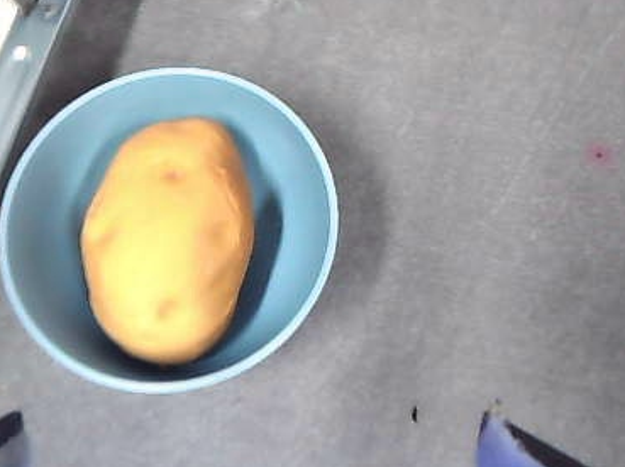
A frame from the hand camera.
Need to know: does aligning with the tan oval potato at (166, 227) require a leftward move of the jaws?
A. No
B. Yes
B
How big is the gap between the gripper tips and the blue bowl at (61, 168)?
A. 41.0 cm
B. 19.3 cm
B
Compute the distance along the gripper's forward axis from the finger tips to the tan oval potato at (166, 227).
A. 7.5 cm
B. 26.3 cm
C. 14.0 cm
C
